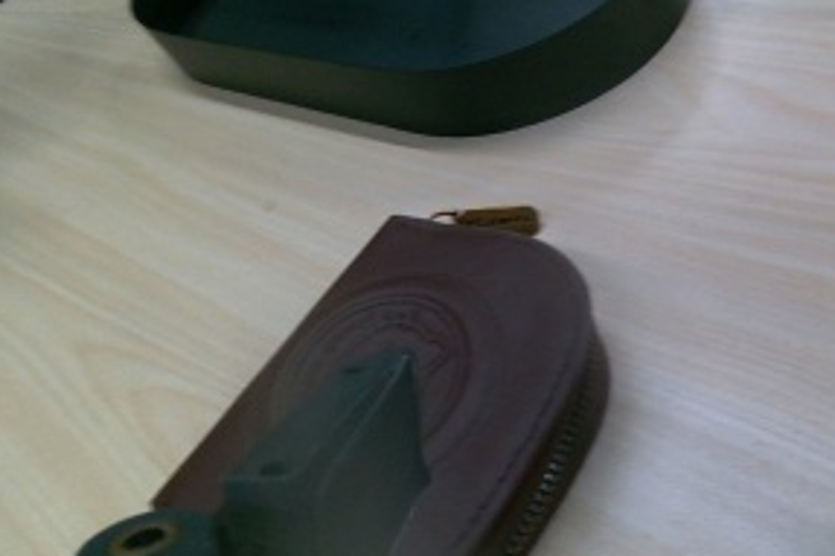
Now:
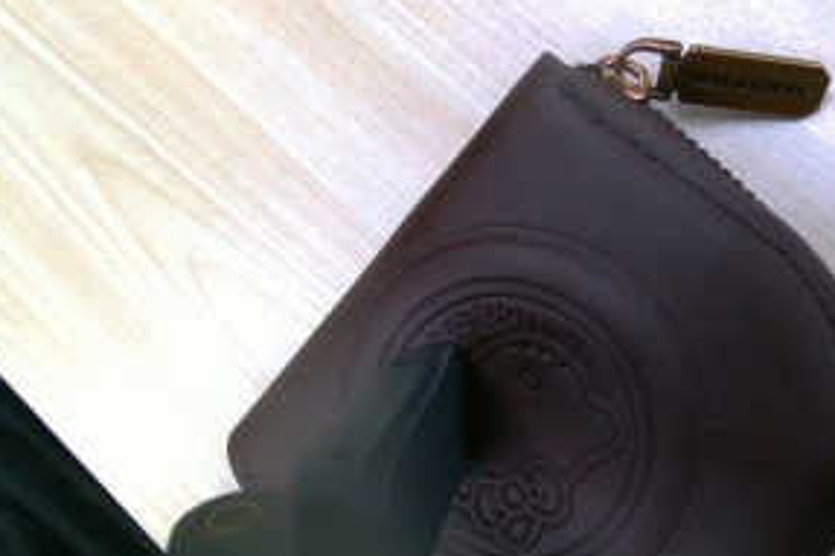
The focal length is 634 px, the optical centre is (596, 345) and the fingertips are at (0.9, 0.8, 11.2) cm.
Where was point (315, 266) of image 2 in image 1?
[234, 370]
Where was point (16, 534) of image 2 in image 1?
out of view
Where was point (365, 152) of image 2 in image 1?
[281, 300]
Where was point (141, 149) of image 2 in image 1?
[124, 335]
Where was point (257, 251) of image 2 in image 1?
[190, 372]
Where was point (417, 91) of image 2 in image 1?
[320, 265]
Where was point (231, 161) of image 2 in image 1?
[188, 325]
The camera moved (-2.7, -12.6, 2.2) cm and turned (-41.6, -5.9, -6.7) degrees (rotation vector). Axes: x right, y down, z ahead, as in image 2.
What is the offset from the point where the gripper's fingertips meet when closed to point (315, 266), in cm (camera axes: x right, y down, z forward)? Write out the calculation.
In image 1: (234, 370)
Lens distortion: small
Corrected for the turn = (234, 370) rotated by (41.6, 5.9, 6.7) degrees = (253, -216)
Parallax in y = -216 - 266 = -482 px
Pixels from centre = -216 - 345 = -561 px
Depth = (focal length * move down - pixels from centre * move ahead) / parallax = (634 * (-12.6) - (-561) * 2.2) / (-482) = (-7988.4 - (-1234.2)) / (-482) = -6754.2 / (-482) = 14.0 cm
Right of the camera = (x - centre x) * depth / focal length = (315 - 596) * 14.0 / 634 = -6.2 cm
Down from the camera = (y - centre y) * depth / focal length = (266 - 345) * 14.0 / 634 = -1.7 cm
Offset = (right, down, depth) - fingertips = (-6.2, -1.7, 14.0) - (0.9, 0.8, 11.2) = (-7.1, -2.5, 2.8) cm
Between the fingers? no
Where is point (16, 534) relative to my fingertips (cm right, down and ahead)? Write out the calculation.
In image 1: out of view, so can't triangulate
Depth by eye ~ 22.4 cm
Right of the camera ~ -20.7 cm
Down from the camera ~ 6.7 cm
Offset = (right, down, depth) - fingertips = (-20.7, 6.7, 22.4) - (0.9, 0.8, 11.2) = (-21.6, 5.9, 11.2) cm
Between the fingers? no
